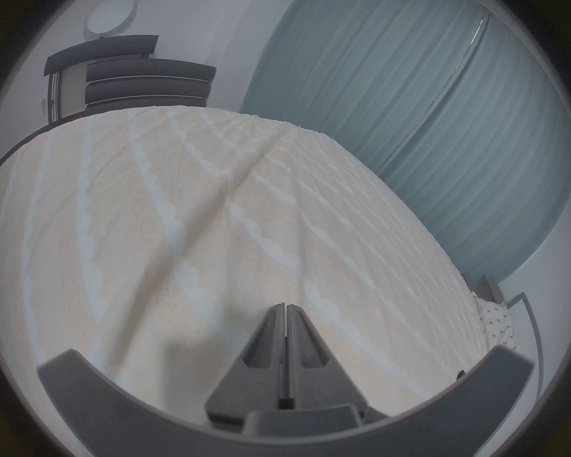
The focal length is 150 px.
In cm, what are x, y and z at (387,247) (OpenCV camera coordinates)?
(20.2, 3.8, 26.8)

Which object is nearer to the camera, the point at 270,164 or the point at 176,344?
the point at 176,344

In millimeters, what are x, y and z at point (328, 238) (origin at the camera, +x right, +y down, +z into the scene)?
(57, 14, 196)

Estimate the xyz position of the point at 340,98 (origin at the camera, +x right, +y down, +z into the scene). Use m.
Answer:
(0.456, -1.078, 1.002)

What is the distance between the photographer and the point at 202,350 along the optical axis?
0.228ft

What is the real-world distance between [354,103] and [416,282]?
135.2 cm

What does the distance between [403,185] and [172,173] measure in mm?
1370

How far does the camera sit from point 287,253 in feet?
0.49

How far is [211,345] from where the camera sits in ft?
0.24

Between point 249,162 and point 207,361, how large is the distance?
23.6cm

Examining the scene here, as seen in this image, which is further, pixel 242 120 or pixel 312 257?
pixel 242 120

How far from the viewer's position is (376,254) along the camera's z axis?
0.23 metres

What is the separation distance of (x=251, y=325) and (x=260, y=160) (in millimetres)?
237

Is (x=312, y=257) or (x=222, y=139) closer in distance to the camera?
(x=312, y=257)

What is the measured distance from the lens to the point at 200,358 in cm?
6.6

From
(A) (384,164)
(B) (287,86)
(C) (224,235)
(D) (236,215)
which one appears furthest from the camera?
(B) (287,86)

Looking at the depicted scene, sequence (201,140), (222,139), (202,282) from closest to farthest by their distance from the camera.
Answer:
1. (202,282)
2. (201,140)
3. (222,139)

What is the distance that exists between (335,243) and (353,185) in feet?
0.97

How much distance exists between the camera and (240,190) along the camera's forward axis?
0.573 ft

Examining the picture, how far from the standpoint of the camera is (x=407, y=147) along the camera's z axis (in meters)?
0.87

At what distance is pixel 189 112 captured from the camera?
9.48 inches

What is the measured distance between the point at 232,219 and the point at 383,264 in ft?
0.77

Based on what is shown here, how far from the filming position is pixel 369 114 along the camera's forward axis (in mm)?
933
